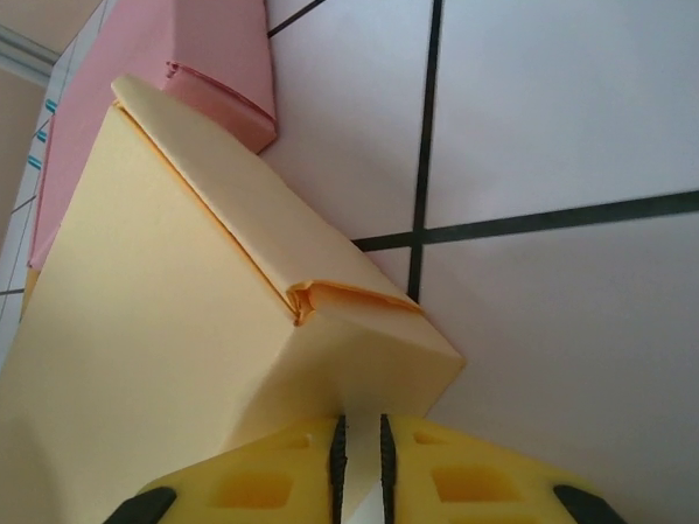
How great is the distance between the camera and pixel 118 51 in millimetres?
196

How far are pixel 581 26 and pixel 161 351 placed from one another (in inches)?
4.58

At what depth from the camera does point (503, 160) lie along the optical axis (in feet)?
0.338

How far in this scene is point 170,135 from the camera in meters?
0.116

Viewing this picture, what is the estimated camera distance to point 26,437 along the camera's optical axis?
14.4 cm

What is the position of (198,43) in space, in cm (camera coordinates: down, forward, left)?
(-7.3, 15.5, 5.0)

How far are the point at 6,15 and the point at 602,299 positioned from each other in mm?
752

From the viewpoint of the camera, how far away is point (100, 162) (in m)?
0.136

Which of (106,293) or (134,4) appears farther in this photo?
(134,4)

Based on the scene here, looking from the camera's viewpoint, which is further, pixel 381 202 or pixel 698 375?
pixel 381 202

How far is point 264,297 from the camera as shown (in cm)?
8.5

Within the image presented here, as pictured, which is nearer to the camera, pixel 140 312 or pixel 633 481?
pixel 633 481

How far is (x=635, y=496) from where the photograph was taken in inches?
2.81

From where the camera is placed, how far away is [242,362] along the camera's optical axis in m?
0.088

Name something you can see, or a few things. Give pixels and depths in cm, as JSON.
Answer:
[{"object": "counter", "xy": [575, 113], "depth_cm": 9.4}, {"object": "yellow paper box", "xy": [179, 335], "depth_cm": 10.2}]

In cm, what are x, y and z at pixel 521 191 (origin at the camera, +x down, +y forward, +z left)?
(-1.5, 9.8, -3.7)

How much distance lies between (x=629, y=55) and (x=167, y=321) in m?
0.111

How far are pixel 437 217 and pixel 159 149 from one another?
7.0 centimetres
